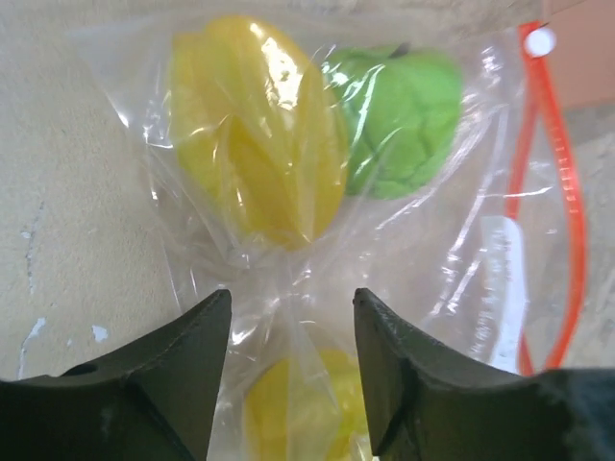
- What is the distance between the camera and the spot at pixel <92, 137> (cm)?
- 14.9 centimetres
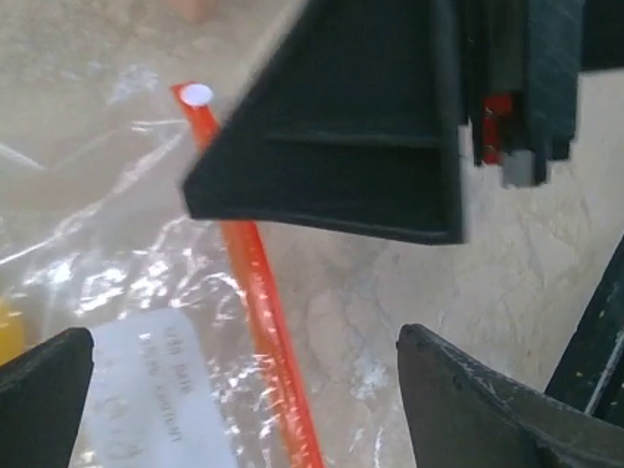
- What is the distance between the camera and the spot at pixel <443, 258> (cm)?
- 32.8 centimetres
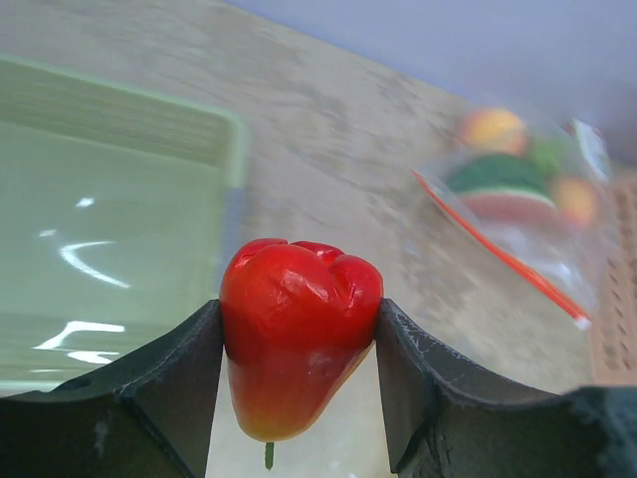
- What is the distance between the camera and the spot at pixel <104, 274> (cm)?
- 31.4 centimetres
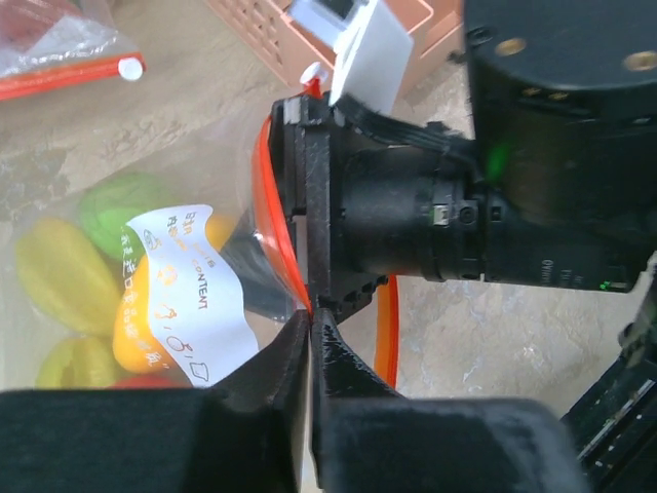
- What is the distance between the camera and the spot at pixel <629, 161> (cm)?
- 8.3 centimetres
